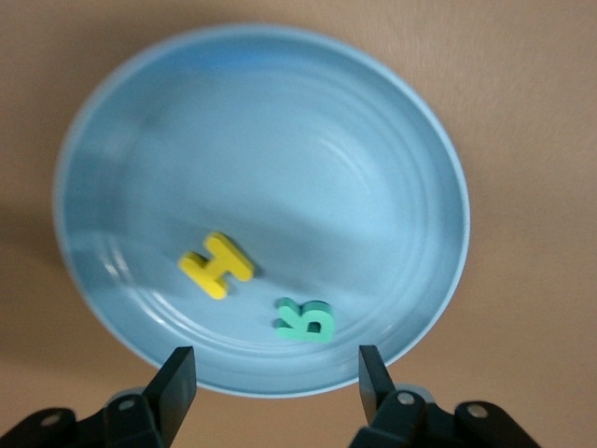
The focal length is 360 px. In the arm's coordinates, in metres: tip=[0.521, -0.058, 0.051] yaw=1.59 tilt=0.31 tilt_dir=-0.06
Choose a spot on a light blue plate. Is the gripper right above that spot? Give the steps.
Light blue plate: pixel (270, 137)
Going straight down, the gripper lands at: (283, 292)
Offset right in the image ≈ -0.003 m
Offset up in the image ≈ 0.089 m
Image right, in the arm's axes = (cos(yaw), sin(yaw)) = (cos(1.59), sin(1.59)) = (-0.019, 1.000)
Image up, in the arm's axes = (-sin(yaw), cos(yaw)) = (-1.000, -0.019)
Move = offset right × image right + offset up × image up = -0.003 × (-0.019, 1.000) + 0.089 × (-1.000, -0.019) = (-0.089, -0.005) m
New position = tip + move = (0.521, -0.058) + (-0.089, -0.005) = (0.432, -0.063) m
Length of the move = √((-0.089)² + (-0.005)²) = 0.089 m
Lined up (within 0.02 m)? 0.089 ≥ 0.02, so no
